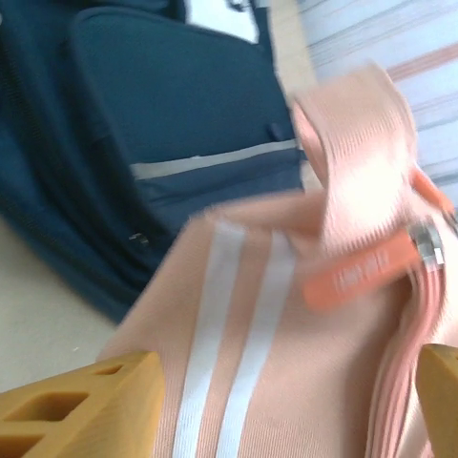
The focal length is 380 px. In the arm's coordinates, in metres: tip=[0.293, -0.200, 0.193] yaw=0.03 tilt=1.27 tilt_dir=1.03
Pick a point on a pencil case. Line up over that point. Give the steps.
Pencil case: pixel (296, 354)
Where the gripper would land: (240, 371)
Gap right in the image ≈ 0.010 m
Gap up in the image ≈ 0.005 m
Image right, in the arm's axes = (cos(yaw), sin(yaw)) = (cos(0.03), sin(0.03)) = (1.000, 0.030)
Image up, in the arm's axes = (-sin(yaw), cos(yaw)) = (-0.030, 1.000)
Move = gap right * image right + gap up * image up = 0.010 * (1.000, 0.030) + 0.005 * (-0.030, 1.000) = (0.010, 0.005) m
Goal = tip + move = (0.293, -0.200) + (0.010, 0.005) = (0.303, -0.195) m
Length of the move = sqrt(0.010^2 + 0.005^2) = 0.011 m
Already lined up (within 0.02 m)? 0.011 < 0.02, so yes
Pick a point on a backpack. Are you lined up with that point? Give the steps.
Backpack: pixel (163, 114)
Where the gripper would land: (240, 371)
Gap right in the image ≈ 0.031 m (measured parallel to the ground, though from here the point appears left of the landing spot)
Gap up in the image ≈ 0.165 m
Image right, in the arm's axes = (cos(yaw), sin(yaw)) = (cos(0.03), sin(0.03)) = (1.000, 0.030)
Image up, in the arm's axes = (-sin(yaw), cos(yaw)) = (-0.030, 1.000)
Move = gap right * image right + gap up * image up = 0.031 * (1.000, 0.030) + 0.165 * (-0.030, 1.000) = (0.026, 0.166) m
Goal = tip + move = (0.293, -0.200) + (0.026, 0.166) = (0.319, -0.034) m
Length of the move = sqrt(0.026^2 + 0.166^2) = 0.168 m
Lined up (within 0.02 m)? 0.168 >= 0.02, so no
